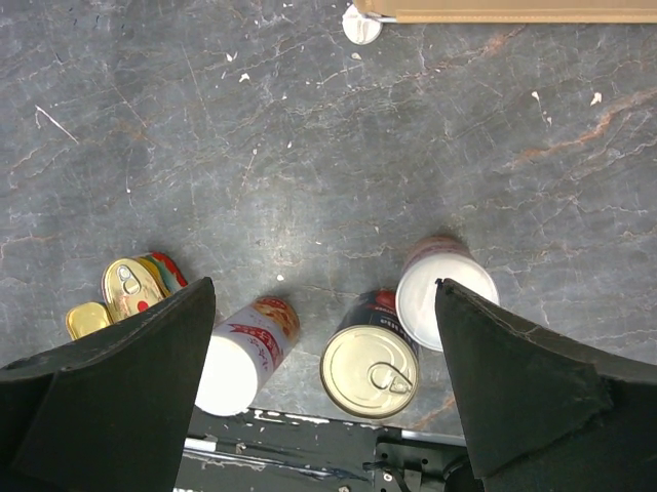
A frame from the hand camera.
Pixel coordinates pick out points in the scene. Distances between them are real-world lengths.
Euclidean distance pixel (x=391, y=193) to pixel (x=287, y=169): 0.105 meters
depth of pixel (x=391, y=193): 0.379 meters
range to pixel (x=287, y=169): 0.398 meters
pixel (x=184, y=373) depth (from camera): 0.118 meters
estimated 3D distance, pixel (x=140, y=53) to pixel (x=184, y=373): 0.411 meters
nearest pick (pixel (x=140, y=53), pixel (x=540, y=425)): pixel (x=540, y=425)
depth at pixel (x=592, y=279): 0.351 meters
